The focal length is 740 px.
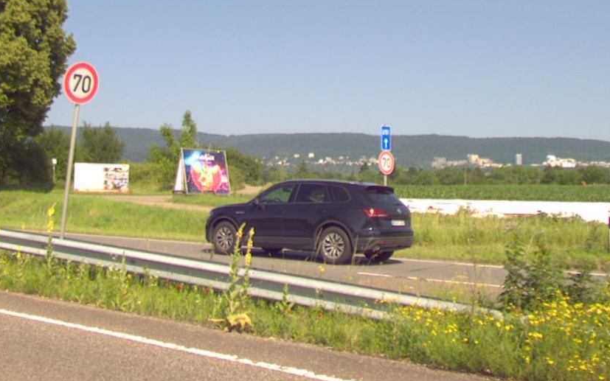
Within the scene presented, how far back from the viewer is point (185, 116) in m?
57.2

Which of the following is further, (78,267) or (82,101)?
(82,101)

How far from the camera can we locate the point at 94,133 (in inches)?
2697

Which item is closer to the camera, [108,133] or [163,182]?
[163,182]

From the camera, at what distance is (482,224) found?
1420 cm

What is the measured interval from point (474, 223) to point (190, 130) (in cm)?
4608

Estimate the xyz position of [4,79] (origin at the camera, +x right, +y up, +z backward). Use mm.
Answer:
(-16156, 5810, -38038)

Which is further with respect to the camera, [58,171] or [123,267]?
[58,171]

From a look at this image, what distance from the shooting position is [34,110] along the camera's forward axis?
40029 mm

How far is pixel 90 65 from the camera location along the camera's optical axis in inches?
407

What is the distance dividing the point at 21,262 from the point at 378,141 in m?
10.9

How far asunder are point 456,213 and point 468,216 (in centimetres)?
30

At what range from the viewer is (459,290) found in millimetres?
10950

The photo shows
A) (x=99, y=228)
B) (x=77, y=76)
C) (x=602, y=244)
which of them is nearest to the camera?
(x=77, y=76)

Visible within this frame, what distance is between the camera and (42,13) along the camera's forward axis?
40.4 m

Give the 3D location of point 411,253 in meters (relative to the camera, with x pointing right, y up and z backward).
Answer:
(1.92, -1.12, -13.87)

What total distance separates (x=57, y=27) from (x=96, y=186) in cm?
1040

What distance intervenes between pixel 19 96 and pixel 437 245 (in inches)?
1282

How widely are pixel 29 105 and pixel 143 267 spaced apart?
3410 centimetres

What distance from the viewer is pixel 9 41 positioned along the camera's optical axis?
39167 millimetres

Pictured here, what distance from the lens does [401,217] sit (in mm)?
13911

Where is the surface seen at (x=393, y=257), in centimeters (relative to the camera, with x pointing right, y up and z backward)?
(164, -123, -1419)

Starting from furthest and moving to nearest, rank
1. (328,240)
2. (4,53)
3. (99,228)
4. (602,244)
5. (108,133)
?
(108,133)
(4,53)
(99,228)
(602,244)
(328,240)
